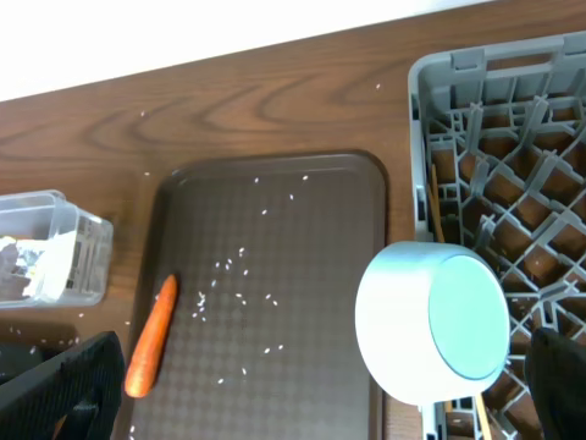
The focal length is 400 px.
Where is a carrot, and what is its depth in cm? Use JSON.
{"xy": [145, 362], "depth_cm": 43.8}
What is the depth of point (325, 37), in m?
0.539
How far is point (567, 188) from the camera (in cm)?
39.1
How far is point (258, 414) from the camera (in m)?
0.411
